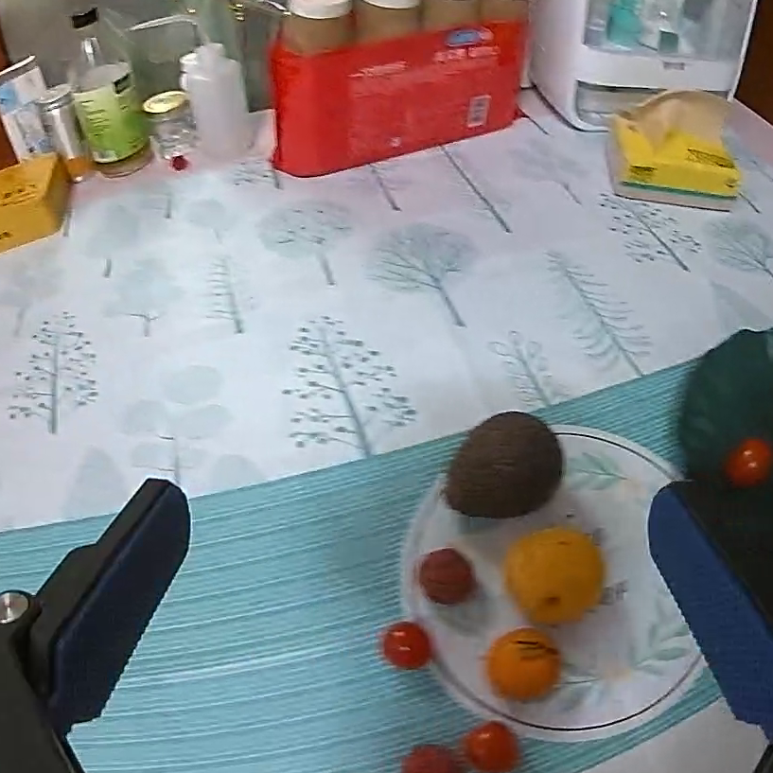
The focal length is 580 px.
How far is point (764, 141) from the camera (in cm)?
66.4
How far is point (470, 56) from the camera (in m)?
0.532
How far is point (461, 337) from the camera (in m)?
0.431
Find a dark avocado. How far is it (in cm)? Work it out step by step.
Position in the image: (503, 465)
Edges: (494, 521), (516, 411)
Span in the image = √((516 - 494)² + (521 - 411)²) = 112 px
Physical span ≈ 6.2 cm
Depth = focal length × physical span / span in the image = 580 × 6.2 / 112 = 32.1 cm
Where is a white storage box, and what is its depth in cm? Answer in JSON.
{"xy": [643, 7], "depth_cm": 58.6}
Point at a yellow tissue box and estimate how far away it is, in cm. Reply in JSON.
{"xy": [676, 153], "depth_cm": 51.8}
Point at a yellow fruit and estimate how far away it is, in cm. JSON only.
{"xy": [553, 574], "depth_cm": 26.5}
